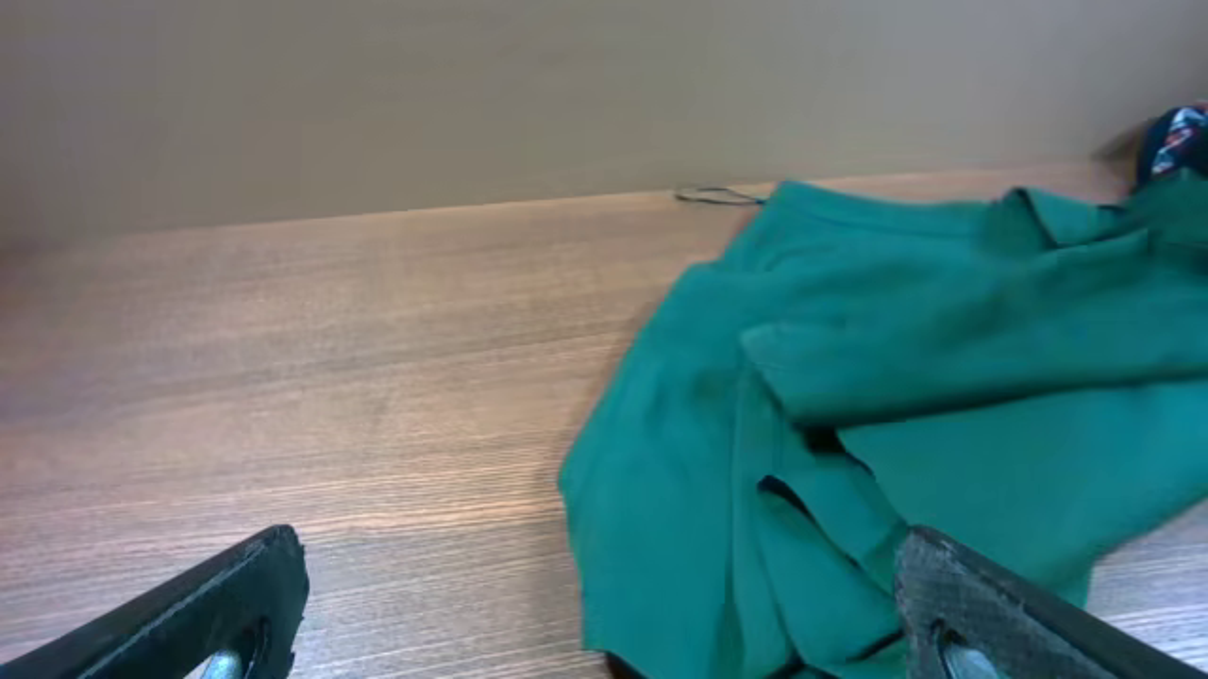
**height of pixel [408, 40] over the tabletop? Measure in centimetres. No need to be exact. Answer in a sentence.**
Its height is 15 cm.

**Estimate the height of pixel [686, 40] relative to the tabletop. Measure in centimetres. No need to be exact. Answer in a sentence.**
Its height is 14 cm.

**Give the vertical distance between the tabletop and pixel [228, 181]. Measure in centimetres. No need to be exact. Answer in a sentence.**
It's 4 cm up.

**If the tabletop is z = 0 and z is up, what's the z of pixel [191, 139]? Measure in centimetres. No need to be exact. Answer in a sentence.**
It's 8 cm up.

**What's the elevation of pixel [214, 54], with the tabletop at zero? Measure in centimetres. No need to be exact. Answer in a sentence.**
It's 15 cm up.

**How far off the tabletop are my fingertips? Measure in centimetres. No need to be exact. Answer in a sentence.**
I'd estimate 15 cm.

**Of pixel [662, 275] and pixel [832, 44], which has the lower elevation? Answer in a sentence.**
It's pixel [662, 275].

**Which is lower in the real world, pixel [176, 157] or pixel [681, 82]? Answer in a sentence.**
Pixel [176, 157] is lower.

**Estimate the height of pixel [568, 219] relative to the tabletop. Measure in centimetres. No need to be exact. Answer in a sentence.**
It's 0 cm up.

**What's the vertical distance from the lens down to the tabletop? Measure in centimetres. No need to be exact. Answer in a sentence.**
It's 23 cm up.

